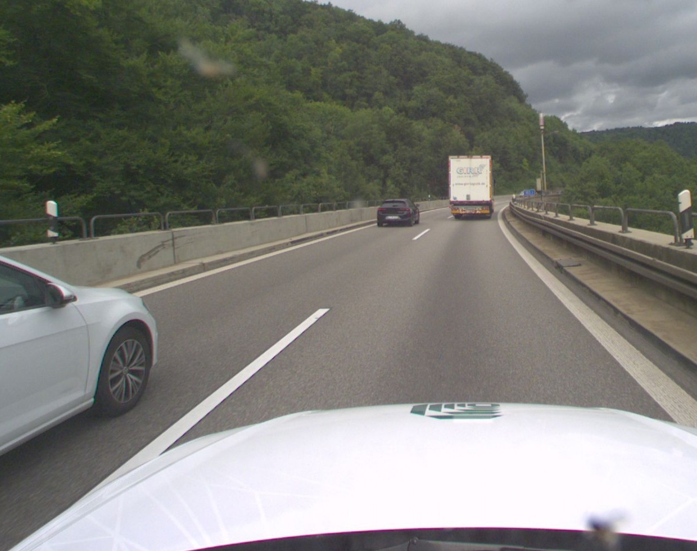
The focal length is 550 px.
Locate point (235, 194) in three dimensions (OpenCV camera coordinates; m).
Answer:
(-4.04, -3.00, 20.99)

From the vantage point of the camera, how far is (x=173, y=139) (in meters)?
19.4

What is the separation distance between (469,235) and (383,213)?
6.78 m

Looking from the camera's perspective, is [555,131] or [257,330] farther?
[555,131]

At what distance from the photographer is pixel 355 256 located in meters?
14.2

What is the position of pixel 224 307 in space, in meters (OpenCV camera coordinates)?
(-1.64, 0.40, 8.12)

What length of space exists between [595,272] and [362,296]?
13.2 ft

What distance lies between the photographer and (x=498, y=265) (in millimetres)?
11579

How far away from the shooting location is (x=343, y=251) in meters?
15.6

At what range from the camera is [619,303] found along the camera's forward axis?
655cm

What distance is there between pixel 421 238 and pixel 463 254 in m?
5.67

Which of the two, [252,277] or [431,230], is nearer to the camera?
[252,277]

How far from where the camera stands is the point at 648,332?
18.3 ft

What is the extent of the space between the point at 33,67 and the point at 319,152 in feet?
53.2

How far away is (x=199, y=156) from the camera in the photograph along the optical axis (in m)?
20.7

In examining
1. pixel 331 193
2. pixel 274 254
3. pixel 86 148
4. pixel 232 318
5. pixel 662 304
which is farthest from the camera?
pixel 331 193

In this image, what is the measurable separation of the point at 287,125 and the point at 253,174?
22.7ft

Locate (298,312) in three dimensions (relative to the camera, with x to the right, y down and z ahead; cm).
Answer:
(-61, 47, 769)

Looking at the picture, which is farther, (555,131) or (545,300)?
(555,131)

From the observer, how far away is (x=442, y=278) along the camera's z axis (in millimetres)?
10035

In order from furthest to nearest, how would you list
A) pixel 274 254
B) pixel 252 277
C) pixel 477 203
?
pixel 477 203, pixel 274 254, pixel 252 277

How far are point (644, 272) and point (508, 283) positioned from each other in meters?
2.78

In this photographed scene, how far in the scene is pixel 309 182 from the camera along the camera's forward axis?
29.5 meters
